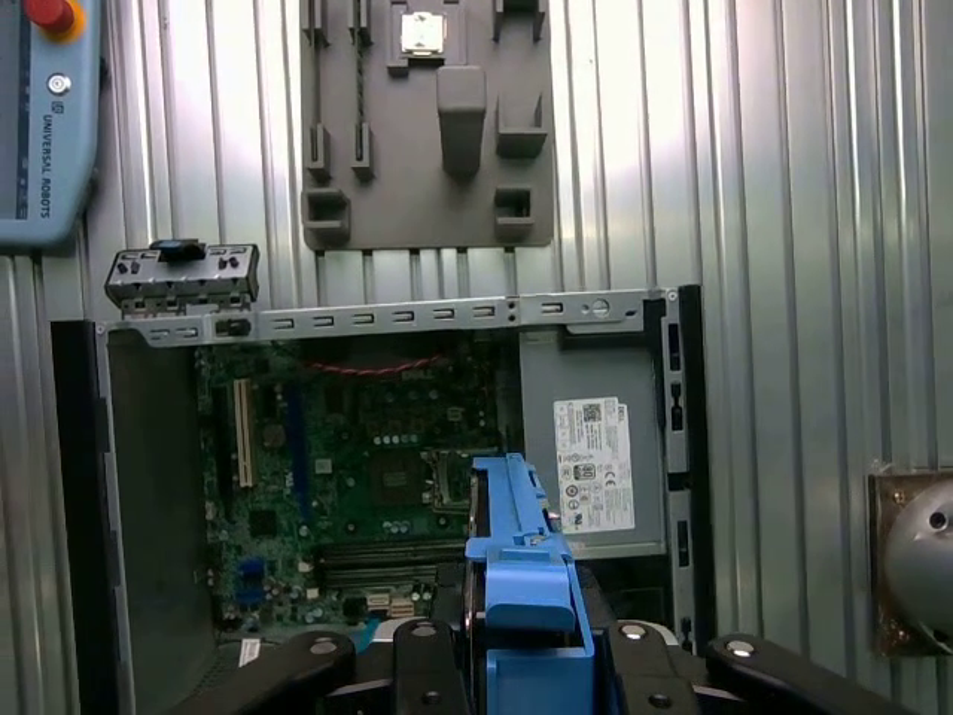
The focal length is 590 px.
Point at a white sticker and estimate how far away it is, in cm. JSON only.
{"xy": [593, 455], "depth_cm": 34.0}
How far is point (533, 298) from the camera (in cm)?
32.3
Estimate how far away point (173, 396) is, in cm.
42.7
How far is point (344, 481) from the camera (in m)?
0.48
